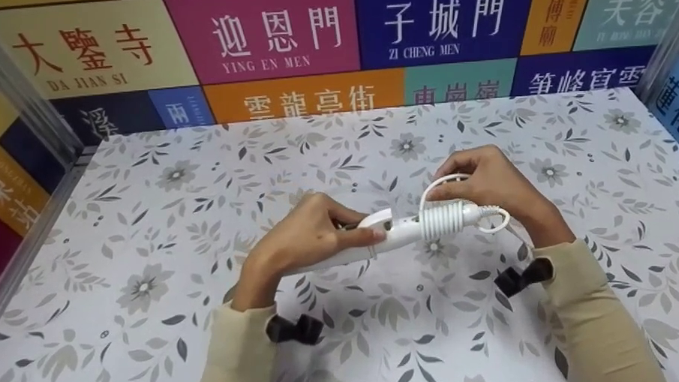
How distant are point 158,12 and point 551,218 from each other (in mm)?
683

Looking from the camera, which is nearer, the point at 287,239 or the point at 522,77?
the point at 287,239

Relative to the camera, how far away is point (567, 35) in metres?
0.715

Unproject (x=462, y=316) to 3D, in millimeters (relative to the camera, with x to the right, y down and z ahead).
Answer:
(162, 166, 510)

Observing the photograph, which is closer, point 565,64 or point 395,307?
point 395,307

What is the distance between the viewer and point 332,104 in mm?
824

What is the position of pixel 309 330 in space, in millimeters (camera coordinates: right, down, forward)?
(-31, 146, 424)

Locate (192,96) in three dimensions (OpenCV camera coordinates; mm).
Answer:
(-286, -185, 815)

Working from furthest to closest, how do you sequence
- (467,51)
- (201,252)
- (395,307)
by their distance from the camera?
(467,51), (201,252), (395,307)

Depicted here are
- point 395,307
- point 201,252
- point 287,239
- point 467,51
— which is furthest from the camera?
point 467,51

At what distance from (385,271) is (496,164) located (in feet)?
0.754

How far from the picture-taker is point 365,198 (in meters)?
0.666

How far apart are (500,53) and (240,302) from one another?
2.147ft

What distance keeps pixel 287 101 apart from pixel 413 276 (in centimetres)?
45.4

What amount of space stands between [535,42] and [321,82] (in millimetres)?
424

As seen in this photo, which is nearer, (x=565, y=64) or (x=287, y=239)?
(x=287, y=239)

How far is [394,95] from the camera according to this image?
809 millimetres

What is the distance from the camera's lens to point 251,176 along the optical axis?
739 mm

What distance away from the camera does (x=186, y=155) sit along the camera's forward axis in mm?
800

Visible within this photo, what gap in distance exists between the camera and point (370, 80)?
789mm

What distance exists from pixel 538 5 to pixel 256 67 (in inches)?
20.81

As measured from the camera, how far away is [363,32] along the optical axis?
71.5 cm

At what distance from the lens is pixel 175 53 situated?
748mm
